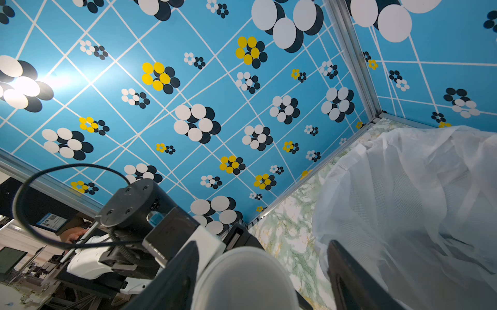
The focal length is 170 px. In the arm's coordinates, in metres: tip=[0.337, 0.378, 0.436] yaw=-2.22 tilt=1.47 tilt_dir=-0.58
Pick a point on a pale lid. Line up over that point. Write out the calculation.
Pale lid: pixel (242, 276)
Where the gripper would land: (259, 250)
Offset right in the picture ≈ -0.011 m
Offset up in the picture ≈ -0.010 m
Picture right, in the arm's axes = (cos(yaw), sin(yaw)) = (cos(-2.22), sin(-2.22)) = (-0.605, -0.797)
Picture up, in the arm's axes = (-sin(yaw), cos(yaw)) = (0.797, -0.605)
Move = offset right × picture right + offset up × picture up = -0.011 × (-0.605, -0.797) + (-0.010) × (0.797, -0.605) = (-0.001, 0.015) m
Target = tip + move = (0.337, 0.378) + (-0.001, 0.015) = (0.336, 0.393) m
Distance to move = √((-0.001)² + 0.015²) = 0.015 m
Lined up already (within 0.02 m)? 0.015 < 0.02, so yes
